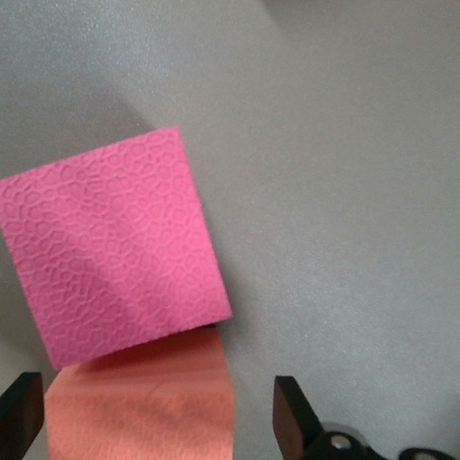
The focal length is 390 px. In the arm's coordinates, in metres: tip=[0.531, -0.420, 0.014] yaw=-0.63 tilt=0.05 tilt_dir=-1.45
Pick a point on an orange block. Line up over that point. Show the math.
Orange block: pixel (140, 427)
Going straight down, the gripper lands at: (158, 396)
Error right in the picture ≈ -0.005 m
Error up in the picture ≈ 0.011 m (measured parallel to the ground, though from here the point appears below the landing spot)
Picture right, in the arm's axes = (cos(yaw), sin(yaw)) = (cos(-0.63), sin(-0.63)) = (0.808, -0.589)
Picture up, in the arm's axes = (-sin(yaw), cos(yaw)) = (0.589, 0.808)
Move = error right · picture right + error up · picture up = -0.005 · (0.808, -0.589) + 0.011 · (0.589, 0.808) = (0.002, 0.012) m
Target = tip + move = (0.531, -0.420) + (0.002, 0.012) = (0.533, -0.408) m
Length of the move = √(0.002² + 0.012²) = 0.012 m
Lined up before moving (within 0.02 m)? 0.012 < 0.02, so yes
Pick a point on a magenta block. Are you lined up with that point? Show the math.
Magenta block: pixel (106, 258)
Going straight down, the gripper lands at: (158, 396)
Error right in the picture ≈ -0.013 m
Error up in the picture ≈ 0.064 m
Picture right, in the arm's axes = (cos(yaw), sin(yaw)) = (cos(-0.63), sin(-0.63)) = (0.808, -0.589)
Picture up, in the arm's axes = (-sin(yaw), cos(yaw)) = (0.589, 0.808)
Move = error right · picture right + error up · picture up = -0.013 · (0.808, -0.589) + 0.064 · (0.589, 0.808) = (0.027, 0.059) m
Target = tip + move = (0.531, -0.420) + (0.027, 0.059) = (0.558, -0.361) m
Length of the move = √(0.027² + 0.059²) = 0.065 m
Lined up (within 0.02 m)? 0.065 ≥ 0.02, so no
